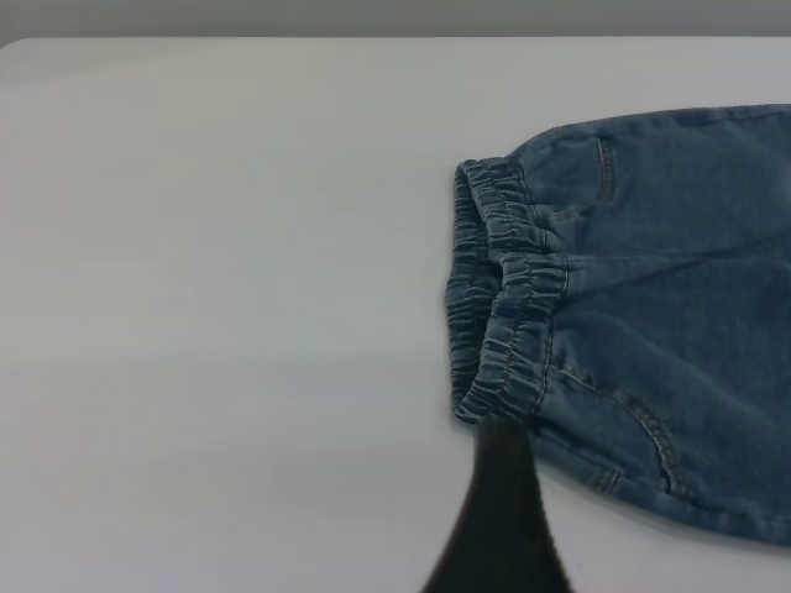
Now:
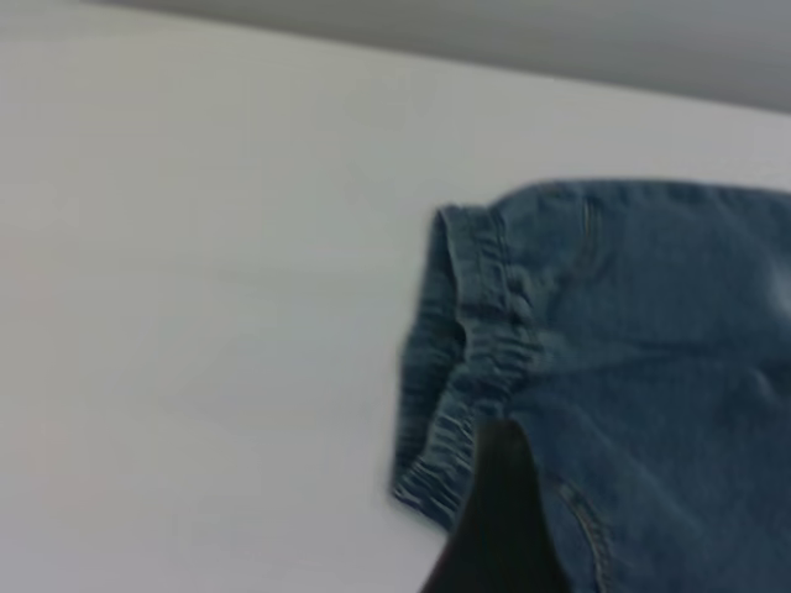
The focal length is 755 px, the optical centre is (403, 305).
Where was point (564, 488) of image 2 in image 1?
[617, 393]
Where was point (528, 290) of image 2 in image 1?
[555, 224]
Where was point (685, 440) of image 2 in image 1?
[729, 336]
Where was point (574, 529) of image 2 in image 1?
[633, 427]
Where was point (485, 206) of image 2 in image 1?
[502, 156]
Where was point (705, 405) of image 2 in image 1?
[743, 303]
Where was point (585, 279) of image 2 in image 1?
[608, 207]
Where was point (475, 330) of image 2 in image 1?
[509, 260]
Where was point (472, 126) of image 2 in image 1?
[479, 91]
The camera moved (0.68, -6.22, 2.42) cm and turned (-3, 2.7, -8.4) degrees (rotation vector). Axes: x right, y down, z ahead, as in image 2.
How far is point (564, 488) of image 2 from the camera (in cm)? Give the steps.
Match in image 1: (617, 393)
Lens distortion: small
With the camera's turn undone = (617, 393) rotated by (3, -2.7, 8.4) degrees = (566, 380)
Parallax in y = 380 - 488 = -108 px
Pixels from centre = 380 - 305 = 75 px
Depth = (focal length * move down - pixels from centre * move ahead) / parallax = (755 * (-6.22) - 75 * 2.42) / (-108) = (-4696.1 - 181.5) / (-108) = -4877.6 / (-108) = 45.2 cm
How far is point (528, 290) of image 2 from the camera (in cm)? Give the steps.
Match in image 1: (555, 224)
Lens distortion: small
With the camera's turn undone = (555, 224) rotated by (3, -2.7, 8.4) degrees = (532, 205)
Parallax in y = 205 - 290 = -85 px
Pixels from centre = 205 - 305 = -100 px
Depth = (focal length * move down - pixels from centre * move ahead) / parallax = (755 * (-6.22) - (-100) * 2.42) / (-85) = (-4696.1 - (-242)) / (-85) = -4454.1 / (-85) = 52.4 cm
